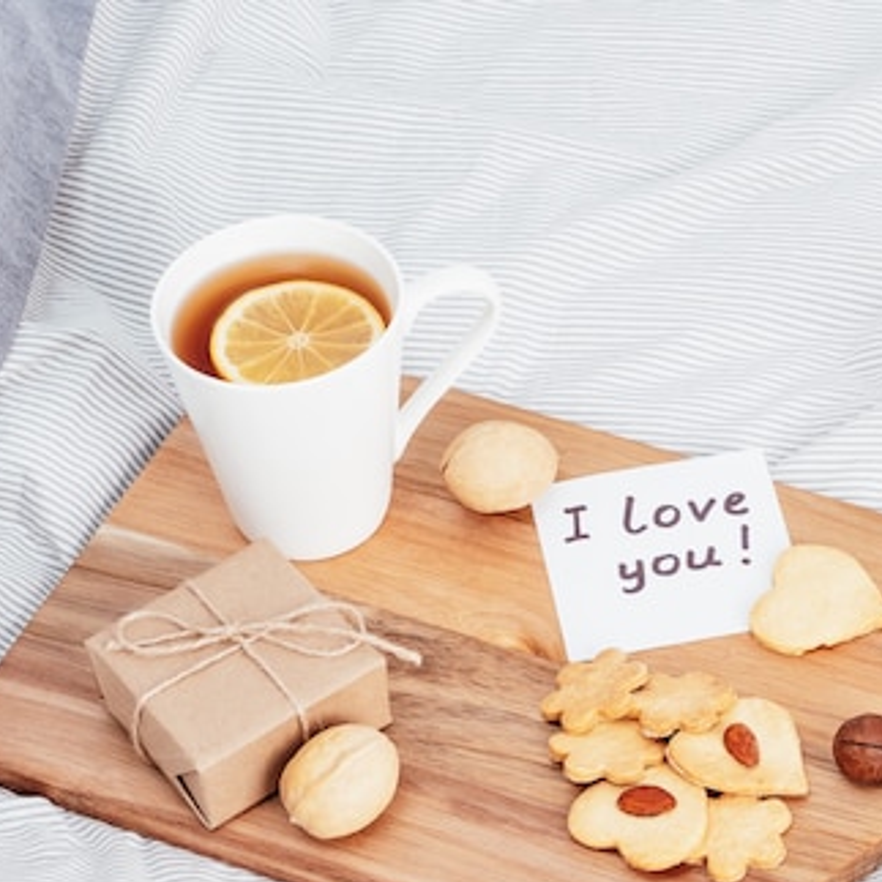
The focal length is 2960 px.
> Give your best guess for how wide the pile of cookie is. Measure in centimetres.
9.3
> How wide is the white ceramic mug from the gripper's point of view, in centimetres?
11.9
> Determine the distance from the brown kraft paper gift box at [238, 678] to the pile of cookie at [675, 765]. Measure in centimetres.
15.0
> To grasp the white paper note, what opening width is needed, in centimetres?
8.9
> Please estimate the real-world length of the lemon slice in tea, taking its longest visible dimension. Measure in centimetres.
6.0
